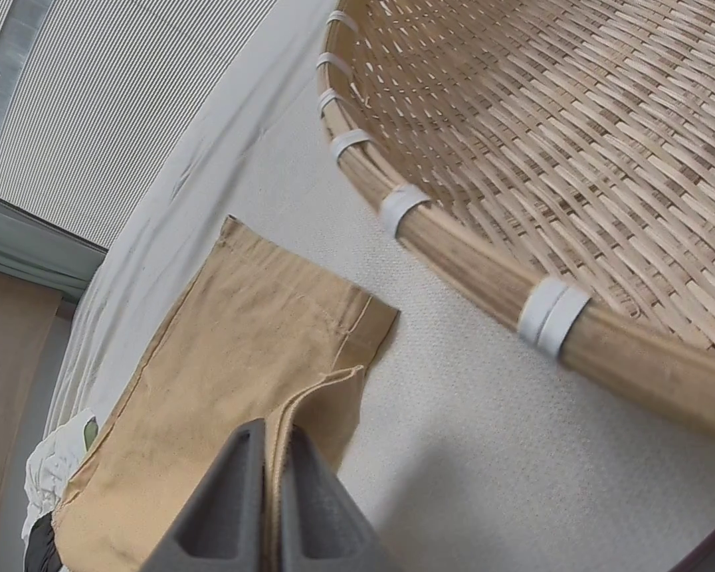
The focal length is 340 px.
Camera distance of the spot at pixel column 325, row 365, in cm?
15.8 cm
What's the straight distance from the spot at pixel column 279, row 128 over to the spot at pixel column 325, row 365, in cm?
27.3 cm
Which is the more faraway one, the spot at pixel column 279, row 128 or the spot at pixel column 44, row 321?
the spot at pixel column 44, row 321
i need the depth for the spot at pixel column 482, row 89
[cm]
14.6 cm
The spot at pixel column 430, row 251 — depth, in cm?
6.4 cm
Q: distance between the spot at pixel column 19, row 465 and the spot at pixel column 436, row 324, in cm?
121.9 cm
